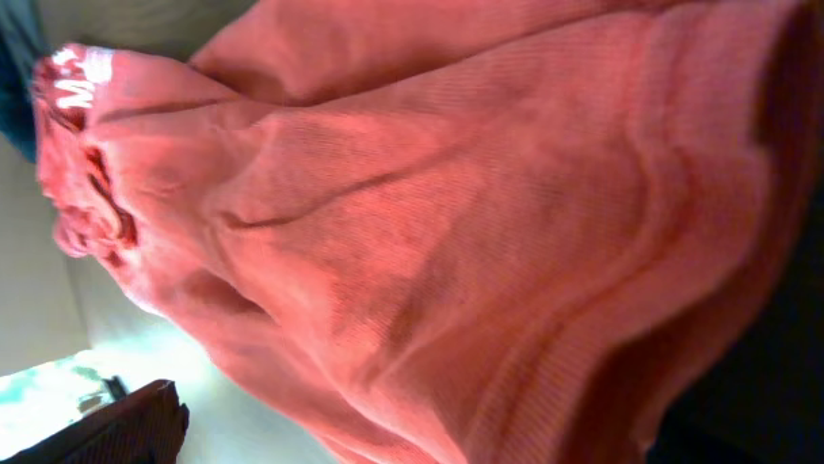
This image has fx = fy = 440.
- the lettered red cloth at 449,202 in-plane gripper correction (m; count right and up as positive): +0.01, +0.04
